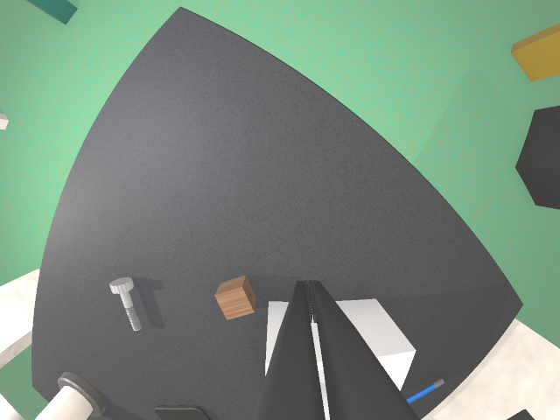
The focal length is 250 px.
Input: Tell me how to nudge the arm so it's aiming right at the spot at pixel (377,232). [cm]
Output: right by 6.9, up by 0.7
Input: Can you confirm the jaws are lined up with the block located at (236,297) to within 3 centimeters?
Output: no
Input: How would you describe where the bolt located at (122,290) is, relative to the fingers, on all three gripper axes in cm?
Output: left by 16.1, down by 4.4, forward by 5.4
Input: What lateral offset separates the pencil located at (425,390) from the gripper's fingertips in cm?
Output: right by 17.9
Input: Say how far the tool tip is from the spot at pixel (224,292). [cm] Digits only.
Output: 9.0
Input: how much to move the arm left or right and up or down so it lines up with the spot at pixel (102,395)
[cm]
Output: left by 28.7, down by 25.8
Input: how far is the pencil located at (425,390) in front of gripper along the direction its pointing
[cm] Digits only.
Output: 8.4
